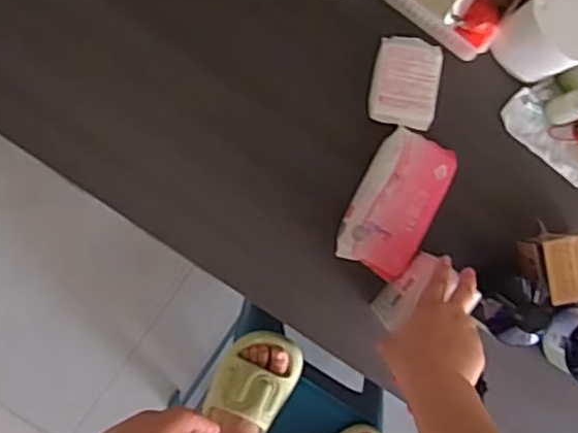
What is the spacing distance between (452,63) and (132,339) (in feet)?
3.563

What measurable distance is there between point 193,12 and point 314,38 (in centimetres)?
14.8

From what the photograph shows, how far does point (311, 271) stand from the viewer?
84.5 centimetres

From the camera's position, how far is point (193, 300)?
1.601 m

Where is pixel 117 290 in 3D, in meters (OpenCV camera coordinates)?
(-0.374, 0.165, 1.621)

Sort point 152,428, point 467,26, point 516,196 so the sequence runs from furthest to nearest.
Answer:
point 516,196 > point 467,26 > point 152,428

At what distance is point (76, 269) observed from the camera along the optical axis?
1.622m

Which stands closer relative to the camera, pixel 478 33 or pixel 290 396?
pixel 478 33

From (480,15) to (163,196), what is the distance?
1.410 feet

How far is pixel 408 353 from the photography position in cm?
60.0

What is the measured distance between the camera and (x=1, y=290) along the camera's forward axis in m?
1.618

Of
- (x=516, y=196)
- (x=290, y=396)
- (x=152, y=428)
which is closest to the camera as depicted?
(x=152, y=428)

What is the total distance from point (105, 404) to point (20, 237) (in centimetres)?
40.9

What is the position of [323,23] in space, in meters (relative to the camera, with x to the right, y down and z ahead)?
(0.045, -0.232, 0.826)

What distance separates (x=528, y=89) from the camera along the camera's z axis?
81.2 centimetres

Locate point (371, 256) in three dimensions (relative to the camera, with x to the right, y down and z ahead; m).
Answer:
(0.097, 0.045, 0.787)

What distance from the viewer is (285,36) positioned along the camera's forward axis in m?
0.837

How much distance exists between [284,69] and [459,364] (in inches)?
16.54

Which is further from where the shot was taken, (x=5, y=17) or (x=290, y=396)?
(x=290, y=396)

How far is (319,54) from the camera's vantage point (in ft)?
2.720

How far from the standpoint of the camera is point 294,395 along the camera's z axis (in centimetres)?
112.7

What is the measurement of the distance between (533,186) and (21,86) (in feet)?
1.997
